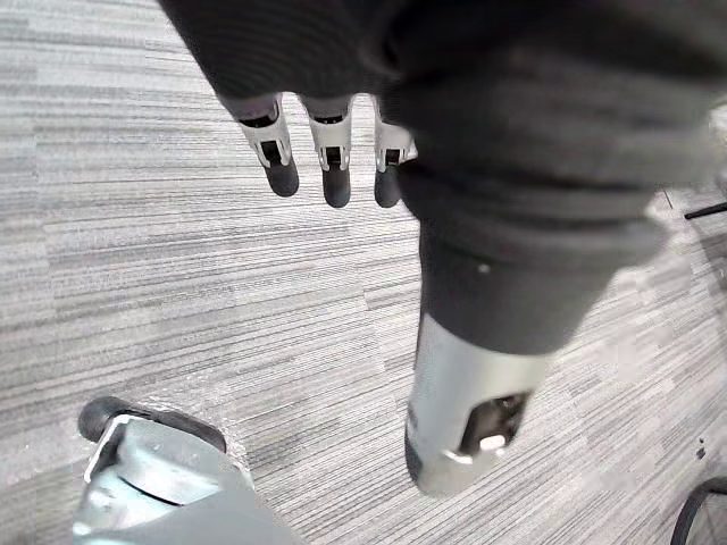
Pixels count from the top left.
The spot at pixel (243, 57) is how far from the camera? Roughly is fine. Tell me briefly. 6 centimeters or so.
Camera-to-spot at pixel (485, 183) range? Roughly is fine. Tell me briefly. About 5 centimeters.
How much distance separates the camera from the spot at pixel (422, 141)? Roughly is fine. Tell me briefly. 5 centimeters.
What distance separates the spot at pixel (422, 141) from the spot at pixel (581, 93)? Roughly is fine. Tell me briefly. Around 2 centimeters.
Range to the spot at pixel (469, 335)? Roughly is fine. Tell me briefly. Its depth is about 6 centimeters.
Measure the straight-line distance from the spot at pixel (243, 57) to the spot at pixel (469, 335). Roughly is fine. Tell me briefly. Roughly 7 centimeters in a straight line.
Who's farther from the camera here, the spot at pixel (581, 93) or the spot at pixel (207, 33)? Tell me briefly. That would be the spot at pixel (207, 33).
